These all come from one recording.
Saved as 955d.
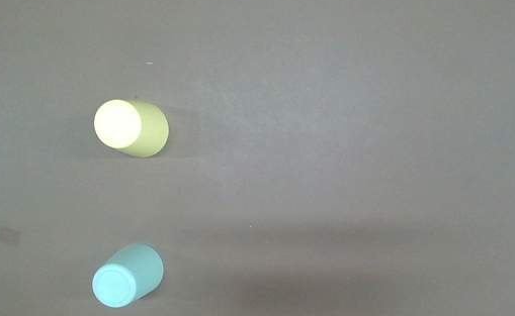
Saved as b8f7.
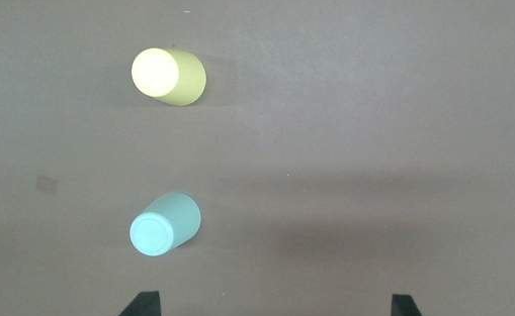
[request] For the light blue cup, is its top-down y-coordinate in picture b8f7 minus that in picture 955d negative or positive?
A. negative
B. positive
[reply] A.
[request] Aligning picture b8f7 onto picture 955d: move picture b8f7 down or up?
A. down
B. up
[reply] A.
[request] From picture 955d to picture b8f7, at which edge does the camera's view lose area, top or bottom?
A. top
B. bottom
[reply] A.
